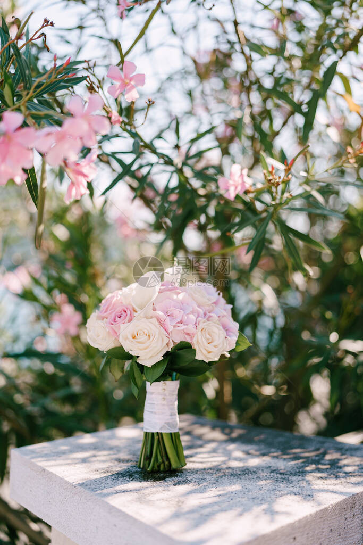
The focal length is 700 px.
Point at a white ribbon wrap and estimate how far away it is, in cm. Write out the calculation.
Pixel: (161, 407)
Edges: (159, 431), (164, 381)
Span in pixels = √((164 − 159)² + (431 − 381)²) = 50 px
Physical span ≈ 7.7 cm
Depth = focal length × physical span / span in pixels = 700 × 7.7 / 50 = 107.8 cm
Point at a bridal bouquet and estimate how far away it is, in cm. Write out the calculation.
Pixel: (163, 349)
Edges: (157, 470), (166, 271)
Span in pixels = √((166 − 157)² + (470 − 271)²) = 199 px
Physical span ≈ 29.4 cm
Depth = focal length × physical span / span in pixels = 700 × 29.4 / 199 = 103.4 cm
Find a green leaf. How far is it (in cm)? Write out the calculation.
Pixel: (317, 211)
Edges: (284, 207), (344, 216)
Span in pixels = √((344 − 284)² + (216 − 207)²) = 61 px
Physical span ≈ 10.4 cm
Depth = focal length × physical span / span in pixels = 700 × 10.4 / 61 = 119.3 cm
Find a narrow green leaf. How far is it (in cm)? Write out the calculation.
Pixel: (310, 114)
Edges: (303, 141), (317, 89)
Span in pixels = √((317 − 303)² + (141 − 89)²) = 54 px
Physical span ≈ 9.7 cm
Depth = focal length × physical span / span in pixels = 700 × 9.7 / 54 = 125.7 cm
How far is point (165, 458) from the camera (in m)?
1.078
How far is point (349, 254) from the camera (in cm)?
172.1
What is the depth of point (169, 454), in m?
1.076
